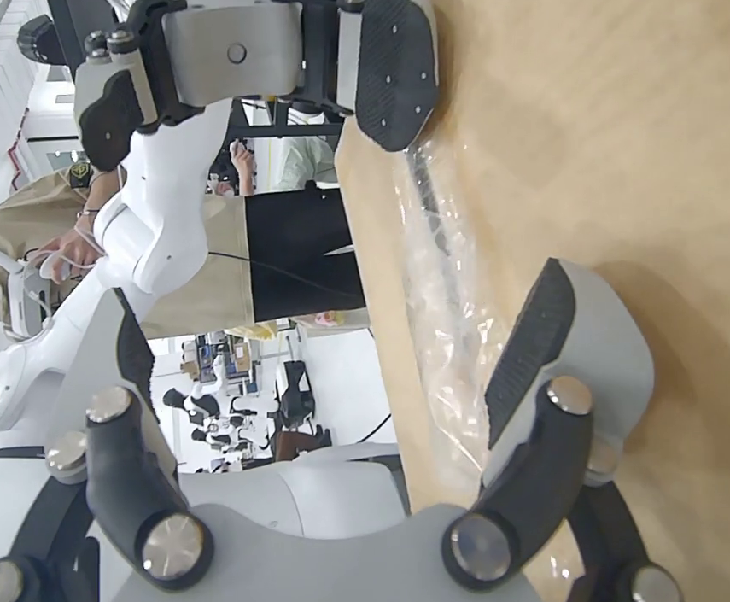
Input: Looking at this photo, what's the depth of the point at (147,14)? Use inches. Roughly is fine. Number only.
Output: 6
Input: I'm trying to figure out if the tape located at (446,276) or the cardboard located at (622,96) is closer to the camera. Which?
Output: cardboard
Input: Need to know how much deeper the point at (362,154) is than the point at (277,32). Use inches. Roughly is fine. Number only.
Output: 3
Input: What's the distance to the point at (723,262) from the camera position? Use inches. Roughly is fine. Number only.
Output: 3
Input: Camera-to-point at (11,454) range? Use inches. Roughly is fine. Number only.
Output: 17
Input: I'd like to know which is nearer the camera: the point at (519,142) or the point at (335,497).
Output: point at (519,142)
